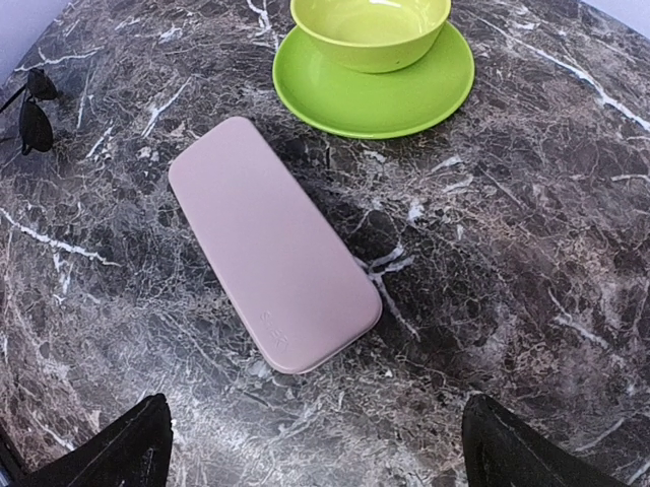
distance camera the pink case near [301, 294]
Approximately 17.9 centimetres.
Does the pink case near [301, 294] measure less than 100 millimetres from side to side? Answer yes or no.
Yes.
